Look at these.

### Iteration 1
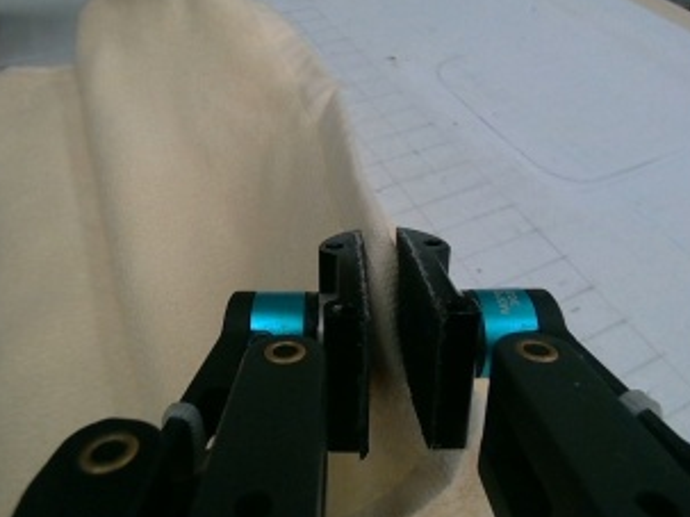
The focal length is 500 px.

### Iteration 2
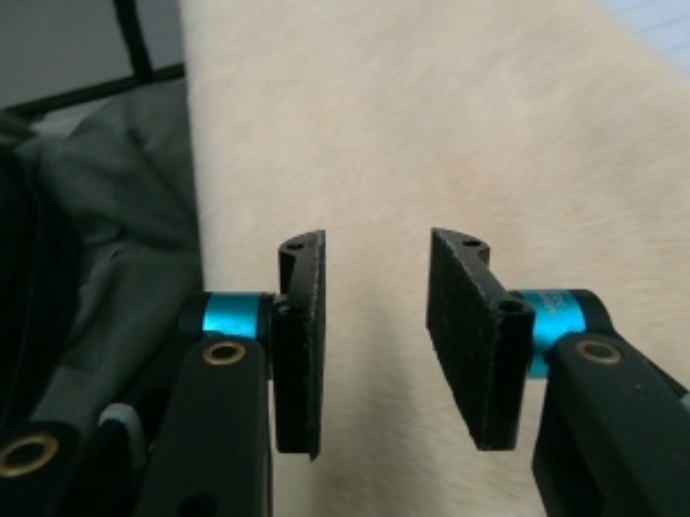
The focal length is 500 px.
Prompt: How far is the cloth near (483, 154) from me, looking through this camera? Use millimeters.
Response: 206

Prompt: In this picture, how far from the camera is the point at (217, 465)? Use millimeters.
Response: 49

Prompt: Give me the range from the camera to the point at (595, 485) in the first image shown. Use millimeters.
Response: 48

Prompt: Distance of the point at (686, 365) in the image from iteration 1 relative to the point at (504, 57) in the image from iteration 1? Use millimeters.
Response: 248

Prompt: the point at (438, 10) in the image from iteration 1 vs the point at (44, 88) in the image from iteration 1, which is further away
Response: point at (438, 10) in the image from iteration 1

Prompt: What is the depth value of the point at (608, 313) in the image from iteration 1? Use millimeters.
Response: 222

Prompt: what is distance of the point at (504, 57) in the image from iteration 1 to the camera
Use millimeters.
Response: 364

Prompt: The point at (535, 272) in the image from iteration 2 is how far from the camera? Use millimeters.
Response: 170

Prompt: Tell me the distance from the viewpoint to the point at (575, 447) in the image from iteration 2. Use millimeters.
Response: 67

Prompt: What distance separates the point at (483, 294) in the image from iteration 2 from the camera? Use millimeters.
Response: 80

